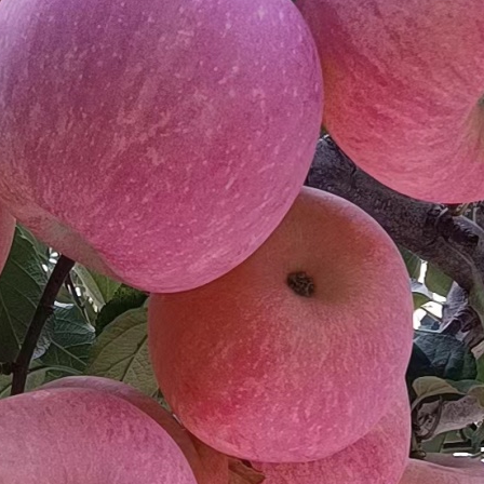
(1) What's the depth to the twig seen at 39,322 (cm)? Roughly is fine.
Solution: 42 cm
